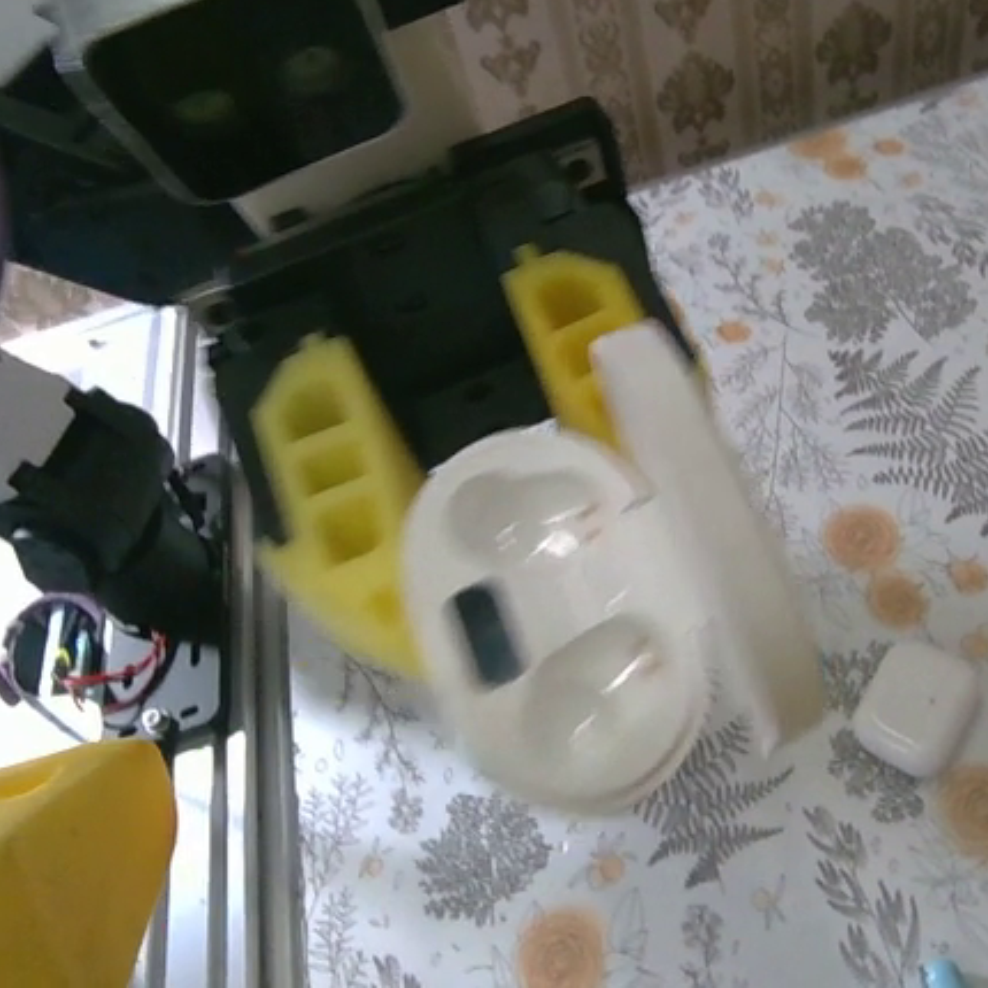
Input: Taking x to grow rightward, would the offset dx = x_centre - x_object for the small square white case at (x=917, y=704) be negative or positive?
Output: negative
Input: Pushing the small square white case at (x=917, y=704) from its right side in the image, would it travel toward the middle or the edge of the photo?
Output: the middle
